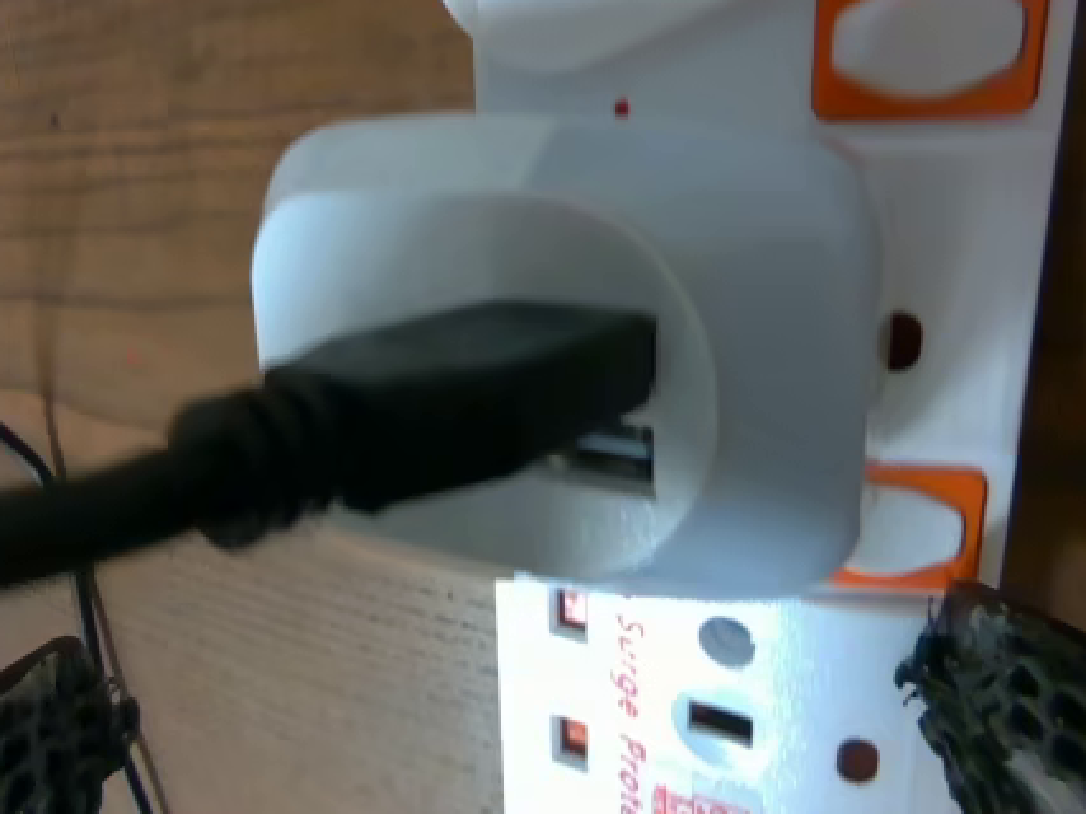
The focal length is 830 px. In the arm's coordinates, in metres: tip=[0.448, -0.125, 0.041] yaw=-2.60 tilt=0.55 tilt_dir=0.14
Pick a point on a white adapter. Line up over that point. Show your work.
White adapter: pixel (700, 227)
Spot straight below the gripper: (574, 593)
Offset right in the picture ≈ 0.024 m
Offset up in the picture ≈ 0.052 m
Picture right, in the arm's axes = (cos(yaw), sin(yaw)) = (cos(-2.60), sin(-2.60)) = (-0.857, -0.516)
Picture up, in the arm's axes = (-sin(yaw), cos(yaw)) = (0.516, -0.857)
Move = offset right × picture right + offset up × picture up = 0.024 × (-0.857, -0.516) + 0.052 × (0.516, -0.857) = (0.006, -0.057) m
Target = tip + move = (0.448, -0.125) + (0.006, -0.057) = (0.454, -0.182) m
Length of the move = √(0.006² + (-0.057)²) = 0.057 m
Lined up already (within 0.02 m)? 0.057 ≥ 0.02, so no
